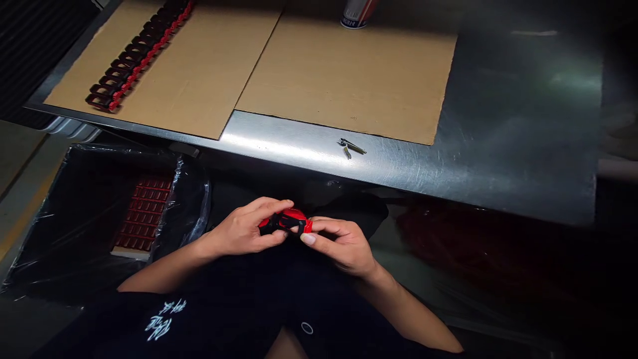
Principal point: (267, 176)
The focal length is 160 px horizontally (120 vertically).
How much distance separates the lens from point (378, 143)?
1.023ft

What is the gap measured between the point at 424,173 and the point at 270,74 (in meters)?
0.418

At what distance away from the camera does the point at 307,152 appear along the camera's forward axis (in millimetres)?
316

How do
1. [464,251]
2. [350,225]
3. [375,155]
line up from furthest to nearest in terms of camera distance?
[464,251] → [375,155] → [350,225]

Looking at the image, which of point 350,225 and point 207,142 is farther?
point 207,142

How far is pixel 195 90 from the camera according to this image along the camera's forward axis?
348 mm

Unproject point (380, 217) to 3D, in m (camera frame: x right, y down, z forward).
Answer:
(0.348, 0.168, 0.484)

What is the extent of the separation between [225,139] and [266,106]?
130 mm

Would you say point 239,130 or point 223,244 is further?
point 239,130

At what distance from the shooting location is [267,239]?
217mm

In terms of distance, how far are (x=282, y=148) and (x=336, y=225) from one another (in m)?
0.205

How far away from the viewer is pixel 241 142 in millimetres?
327

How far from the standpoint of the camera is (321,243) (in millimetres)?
183

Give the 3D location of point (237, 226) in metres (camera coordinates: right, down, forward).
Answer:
(-0.040, 0.091, 0.213)

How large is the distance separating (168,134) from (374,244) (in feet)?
4.609

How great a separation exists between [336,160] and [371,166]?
0.216 feet

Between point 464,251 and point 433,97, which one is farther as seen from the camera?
point 464,251

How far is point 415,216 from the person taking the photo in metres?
0.956

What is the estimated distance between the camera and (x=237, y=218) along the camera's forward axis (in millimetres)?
220

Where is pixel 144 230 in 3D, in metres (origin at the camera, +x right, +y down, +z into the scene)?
(-0.527, 0.311, 0.681)

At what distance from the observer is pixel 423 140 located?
308 millimetres

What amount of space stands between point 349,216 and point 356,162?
1.029ft

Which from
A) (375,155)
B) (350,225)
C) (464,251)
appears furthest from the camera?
(464,251)
